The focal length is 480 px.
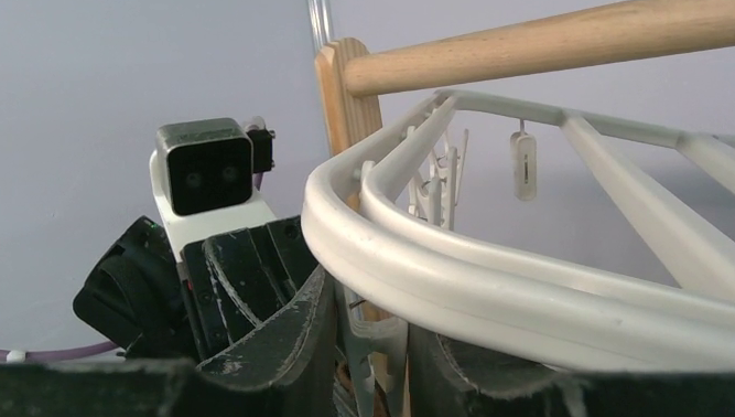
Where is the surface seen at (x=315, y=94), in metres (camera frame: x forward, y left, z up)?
(0.934, 0.100, 0.222)

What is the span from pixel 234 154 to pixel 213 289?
68 millimetres

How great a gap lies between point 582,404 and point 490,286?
2.29 inches

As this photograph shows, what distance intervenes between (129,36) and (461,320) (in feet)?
2.55

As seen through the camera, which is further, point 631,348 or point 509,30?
point 509,30

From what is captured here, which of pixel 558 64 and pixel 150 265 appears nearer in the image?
pixel 558 64

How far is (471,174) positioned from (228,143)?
0.57m

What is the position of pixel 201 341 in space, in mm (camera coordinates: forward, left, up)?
(225, 79, -63)

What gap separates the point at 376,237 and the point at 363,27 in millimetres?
816

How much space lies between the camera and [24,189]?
649 mm

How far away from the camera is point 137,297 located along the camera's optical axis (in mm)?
279

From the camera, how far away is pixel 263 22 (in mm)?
850

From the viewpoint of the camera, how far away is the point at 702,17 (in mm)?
203

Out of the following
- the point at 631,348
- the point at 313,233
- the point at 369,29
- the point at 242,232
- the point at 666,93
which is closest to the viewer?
the point at 631,348

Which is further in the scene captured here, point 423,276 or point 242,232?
point 242,232

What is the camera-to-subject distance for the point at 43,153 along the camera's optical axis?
660 millimetres

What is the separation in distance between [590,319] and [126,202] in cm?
76.9

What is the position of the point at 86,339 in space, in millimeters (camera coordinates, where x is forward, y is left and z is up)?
(712, 423, -196)

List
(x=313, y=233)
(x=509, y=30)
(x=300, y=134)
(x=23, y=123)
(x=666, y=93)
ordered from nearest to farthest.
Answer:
(x=313, y=233) → (x=509, y=30) → (x=666, y=93) → (x=23, y=123) → (x=300, y=134)

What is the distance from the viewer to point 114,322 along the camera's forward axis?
28.9 centimetres

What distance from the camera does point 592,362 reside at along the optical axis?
3.28 inches

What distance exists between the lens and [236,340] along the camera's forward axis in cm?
21.2

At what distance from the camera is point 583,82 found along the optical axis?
599 mm
